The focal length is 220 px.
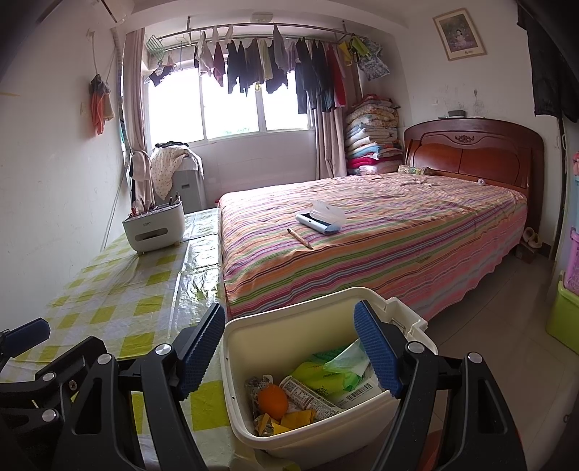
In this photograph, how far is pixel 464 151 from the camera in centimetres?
144.5

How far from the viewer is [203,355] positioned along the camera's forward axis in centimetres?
8.1

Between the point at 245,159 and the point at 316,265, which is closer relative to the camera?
the point at 316,265

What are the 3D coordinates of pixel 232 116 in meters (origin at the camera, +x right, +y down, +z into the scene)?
(-0.748, -1.710, 2.511)

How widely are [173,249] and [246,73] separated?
2291 mm

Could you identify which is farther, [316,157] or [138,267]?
[316,157]

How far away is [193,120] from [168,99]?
0.495 metres

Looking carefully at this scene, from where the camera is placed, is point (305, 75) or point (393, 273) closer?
point (393, 273)

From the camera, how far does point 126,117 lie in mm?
1248

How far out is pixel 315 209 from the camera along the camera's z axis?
63.7 centimetres

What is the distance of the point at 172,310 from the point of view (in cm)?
31.5

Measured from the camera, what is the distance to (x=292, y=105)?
268.3 centimetres

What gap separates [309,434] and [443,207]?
0.854 m

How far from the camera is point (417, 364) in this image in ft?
0.202

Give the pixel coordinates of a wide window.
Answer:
(231, 104)

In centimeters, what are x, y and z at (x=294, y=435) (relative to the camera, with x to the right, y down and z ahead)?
(0.3, 14.6, 12.7)

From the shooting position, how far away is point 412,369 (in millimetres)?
62

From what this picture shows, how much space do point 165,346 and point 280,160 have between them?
303.2 cm

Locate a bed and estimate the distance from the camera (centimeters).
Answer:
(380, 238), 51.3 centimeters
